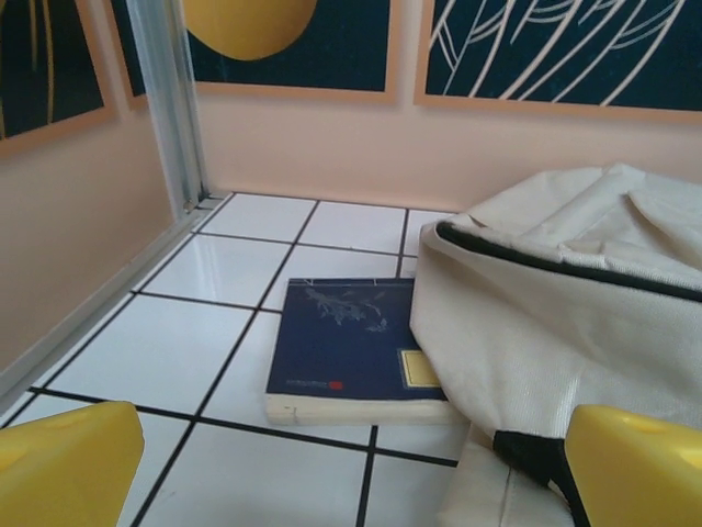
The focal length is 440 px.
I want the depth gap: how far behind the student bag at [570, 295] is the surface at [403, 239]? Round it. 0.23 meters
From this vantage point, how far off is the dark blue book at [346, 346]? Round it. 0.27 meters
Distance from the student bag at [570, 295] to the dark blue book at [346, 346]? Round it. 0.13 meters
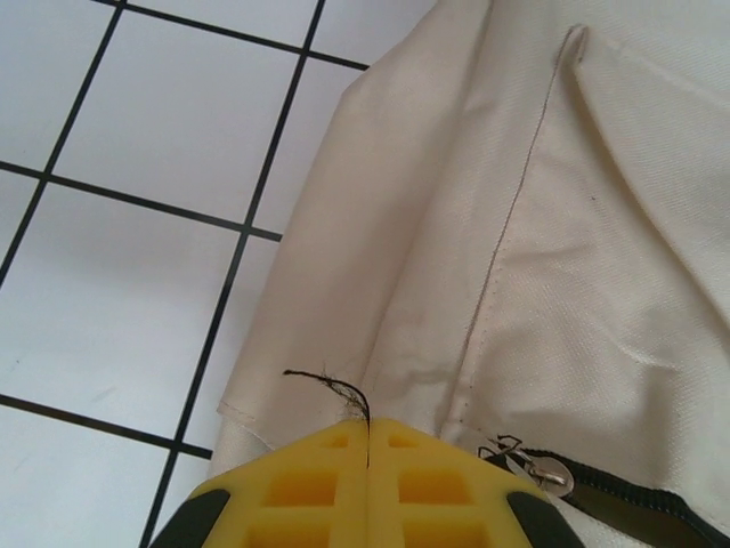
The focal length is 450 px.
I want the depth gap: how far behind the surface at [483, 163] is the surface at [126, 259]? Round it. 0.06 meters
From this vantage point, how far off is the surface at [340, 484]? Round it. 0.07 meters
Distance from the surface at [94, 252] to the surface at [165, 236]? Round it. 0.03 meters
